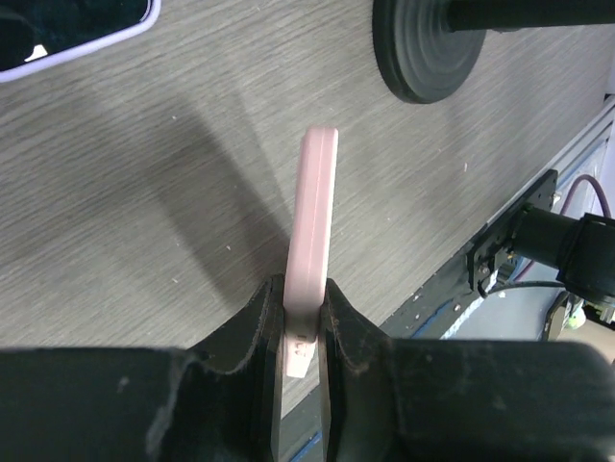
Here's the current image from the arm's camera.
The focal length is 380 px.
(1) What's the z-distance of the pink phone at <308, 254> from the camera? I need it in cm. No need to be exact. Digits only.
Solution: 12
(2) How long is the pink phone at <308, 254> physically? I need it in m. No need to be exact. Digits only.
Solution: 0.10
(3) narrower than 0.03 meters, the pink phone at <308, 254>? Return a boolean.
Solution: True
